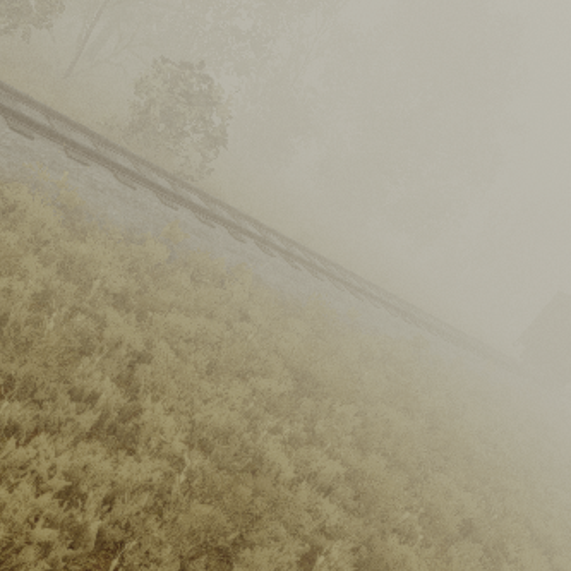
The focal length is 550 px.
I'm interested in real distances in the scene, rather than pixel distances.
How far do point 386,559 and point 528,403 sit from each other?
60.7ft

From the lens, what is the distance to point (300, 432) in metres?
7.68

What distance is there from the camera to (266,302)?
12.0 metres

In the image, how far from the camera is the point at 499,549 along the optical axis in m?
8.02

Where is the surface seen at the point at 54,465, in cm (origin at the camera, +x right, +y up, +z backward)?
(-170, -135, -425)

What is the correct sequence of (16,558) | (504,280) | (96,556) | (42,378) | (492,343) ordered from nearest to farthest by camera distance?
(16,558) < (96,556) < (42,378) < (492,343) < (504,280)

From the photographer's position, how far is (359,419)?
870cm

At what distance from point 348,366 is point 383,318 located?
5.71 m

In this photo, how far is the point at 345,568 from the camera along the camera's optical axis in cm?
546

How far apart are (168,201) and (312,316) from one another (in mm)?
3915

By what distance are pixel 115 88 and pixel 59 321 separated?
20982 mm

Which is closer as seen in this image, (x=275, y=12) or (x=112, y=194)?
(x=112, y=194)

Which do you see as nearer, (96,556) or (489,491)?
(96,556)

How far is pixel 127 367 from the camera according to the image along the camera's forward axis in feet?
22.9

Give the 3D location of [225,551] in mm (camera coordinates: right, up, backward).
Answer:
(-547, -2534, -5195)

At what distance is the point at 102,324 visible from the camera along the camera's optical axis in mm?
7361

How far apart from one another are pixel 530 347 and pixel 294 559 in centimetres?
2805

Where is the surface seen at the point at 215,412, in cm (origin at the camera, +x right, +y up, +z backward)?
(-75, -143, -621)

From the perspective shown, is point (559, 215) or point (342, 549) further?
point (559, 215)

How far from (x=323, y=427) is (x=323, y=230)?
780 inches

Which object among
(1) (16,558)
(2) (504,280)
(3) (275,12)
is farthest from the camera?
(2) (504,280)
